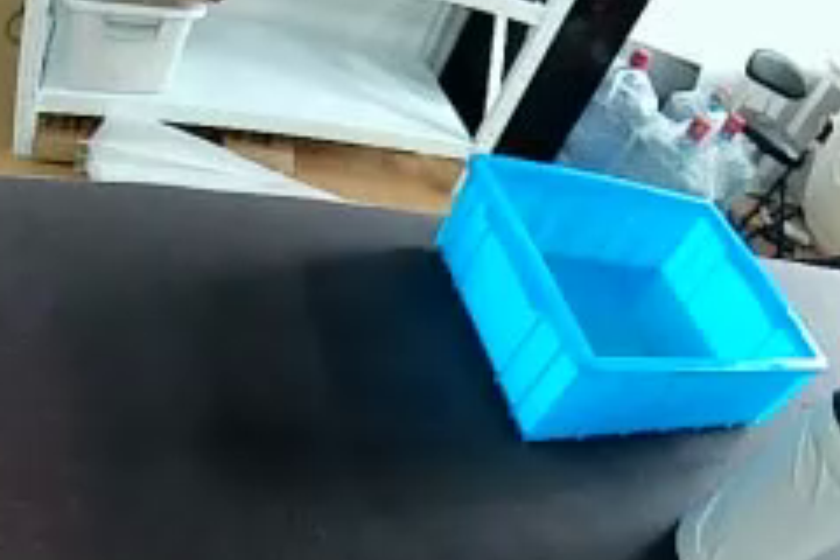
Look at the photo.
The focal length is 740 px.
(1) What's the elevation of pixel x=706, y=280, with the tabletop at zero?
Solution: About 37 mm
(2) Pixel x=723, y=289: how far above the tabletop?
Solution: About 43 mm
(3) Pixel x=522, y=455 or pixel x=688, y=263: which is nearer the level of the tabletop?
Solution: Pixel x=522, y=455
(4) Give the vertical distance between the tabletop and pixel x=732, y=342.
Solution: About 26 mm
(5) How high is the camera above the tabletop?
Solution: About 275 mm
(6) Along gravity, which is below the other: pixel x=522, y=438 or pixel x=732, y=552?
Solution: Pixel x=522, y=438
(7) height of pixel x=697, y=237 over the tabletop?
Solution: About 53 mm
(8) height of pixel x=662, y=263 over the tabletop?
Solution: About 17 mm
